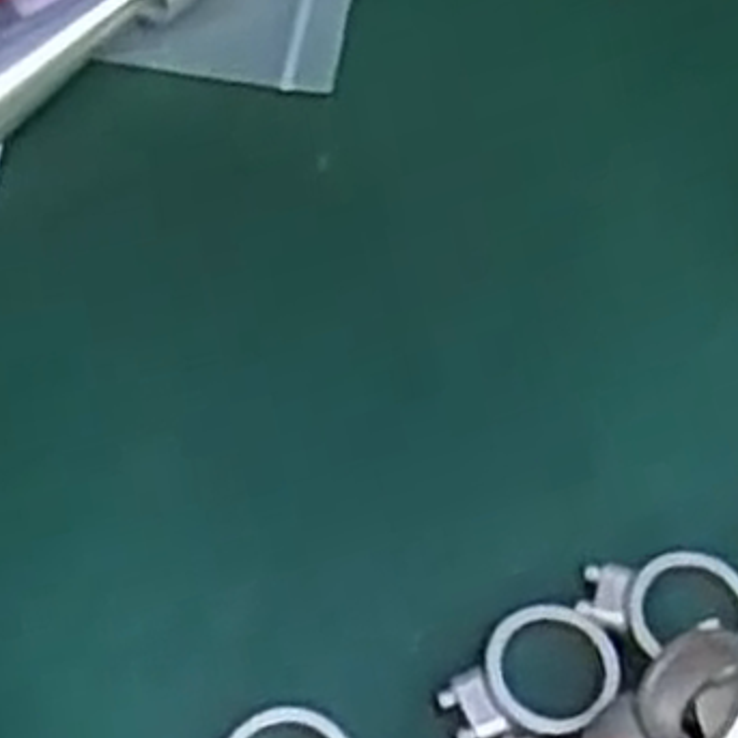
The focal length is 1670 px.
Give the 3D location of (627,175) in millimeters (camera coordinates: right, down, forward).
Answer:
(60, -45, 388)

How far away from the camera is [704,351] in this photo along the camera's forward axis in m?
0.364

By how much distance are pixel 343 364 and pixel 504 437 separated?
39 mm

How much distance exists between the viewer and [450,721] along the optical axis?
12.63 inches

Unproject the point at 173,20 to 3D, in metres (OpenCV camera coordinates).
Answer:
(-0.049, -0.087, 0.410)

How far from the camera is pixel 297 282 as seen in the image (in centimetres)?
37.7

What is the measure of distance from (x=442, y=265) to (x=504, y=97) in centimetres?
4.9

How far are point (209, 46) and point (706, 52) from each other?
0.408ft

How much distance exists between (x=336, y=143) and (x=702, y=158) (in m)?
0.087

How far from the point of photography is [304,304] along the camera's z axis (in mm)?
374

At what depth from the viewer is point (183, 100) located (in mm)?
405

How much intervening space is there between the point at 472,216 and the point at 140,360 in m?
0.083

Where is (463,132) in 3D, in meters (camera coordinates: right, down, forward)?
(0.023, -0.057, 0.396)

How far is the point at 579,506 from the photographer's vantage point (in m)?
0.346

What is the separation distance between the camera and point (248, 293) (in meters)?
0.376

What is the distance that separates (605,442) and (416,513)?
0.043 m

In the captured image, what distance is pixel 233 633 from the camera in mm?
331

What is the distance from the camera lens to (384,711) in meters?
0.321
